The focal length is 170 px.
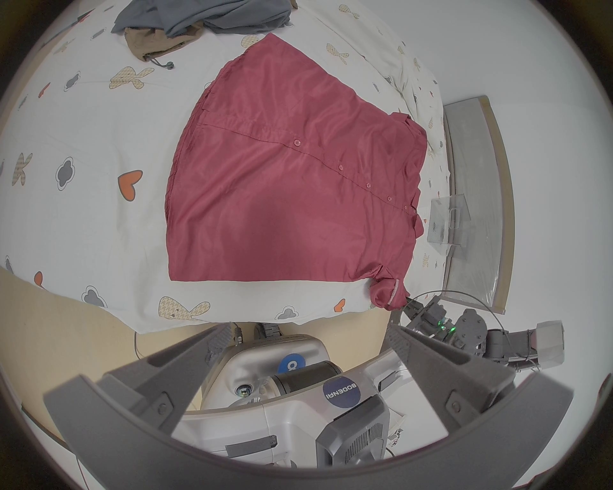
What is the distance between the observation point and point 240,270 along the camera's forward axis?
0.769 feet

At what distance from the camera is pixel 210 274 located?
212 mm

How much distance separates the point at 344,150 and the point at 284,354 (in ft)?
1.892

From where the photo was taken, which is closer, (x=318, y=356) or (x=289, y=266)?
(x=289, y=266)

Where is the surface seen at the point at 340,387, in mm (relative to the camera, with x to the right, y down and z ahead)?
(65, 275, 256)

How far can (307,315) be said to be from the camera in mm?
320

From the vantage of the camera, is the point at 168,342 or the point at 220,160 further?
the point at 168,342

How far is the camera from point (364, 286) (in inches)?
15.72

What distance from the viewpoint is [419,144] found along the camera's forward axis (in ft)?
1.409

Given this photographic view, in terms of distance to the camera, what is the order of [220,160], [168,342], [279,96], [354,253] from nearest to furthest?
[220,160] → [279,96] → [354,253] → [168,342]

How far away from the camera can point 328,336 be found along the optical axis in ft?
2.831

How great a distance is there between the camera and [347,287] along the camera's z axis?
366 millimetres

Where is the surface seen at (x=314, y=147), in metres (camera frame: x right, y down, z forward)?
(0.014, -0.179, 0.276)

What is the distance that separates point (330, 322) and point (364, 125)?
89.3 cm

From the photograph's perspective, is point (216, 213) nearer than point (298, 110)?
Yes

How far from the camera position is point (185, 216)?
0.186 metres

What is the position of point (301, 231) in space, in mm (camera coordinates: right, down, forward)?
(-8, -24, 287)

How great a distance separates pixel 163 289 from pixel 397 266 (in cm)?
55.3

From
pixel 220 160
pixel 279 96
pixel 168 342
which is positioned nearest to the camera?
pixel 220 160

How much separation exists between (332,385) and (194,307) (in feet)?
0.943

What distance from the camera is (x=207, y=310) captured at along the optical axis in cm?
22.1

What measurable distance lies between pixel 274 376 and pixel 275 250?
31.1cm

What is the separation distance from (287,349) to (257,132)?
559 millimetres
